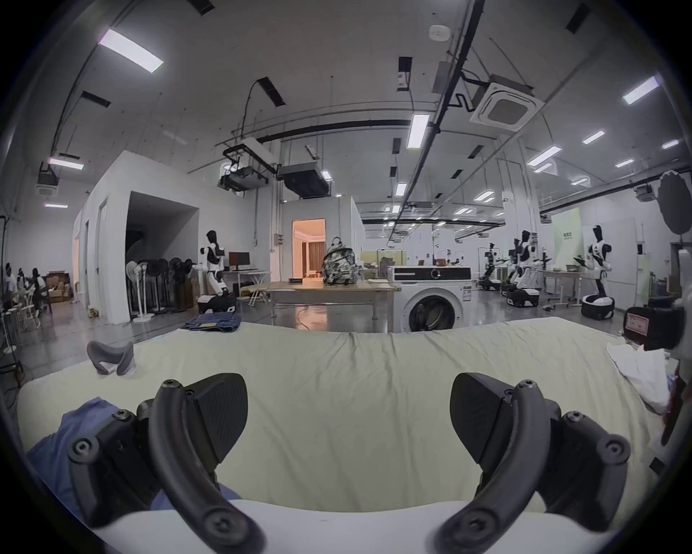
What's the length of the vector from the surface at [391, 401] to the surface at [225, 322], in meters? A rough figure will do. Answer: Estimated: 0.79 meters.
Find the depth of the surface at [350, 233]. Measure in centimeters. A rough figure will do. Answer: 637 centimeters, roughly.
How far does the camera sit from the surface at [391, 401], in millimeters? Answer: That's 386 millimeters.
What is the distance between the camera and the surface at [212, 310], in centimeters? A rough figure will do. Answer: 308 centimeters, roughly.
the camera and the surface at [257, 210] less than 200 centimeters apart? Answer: no
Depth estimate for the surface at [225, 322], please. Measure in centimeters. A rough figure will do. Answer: 83 centimeters, roughly.
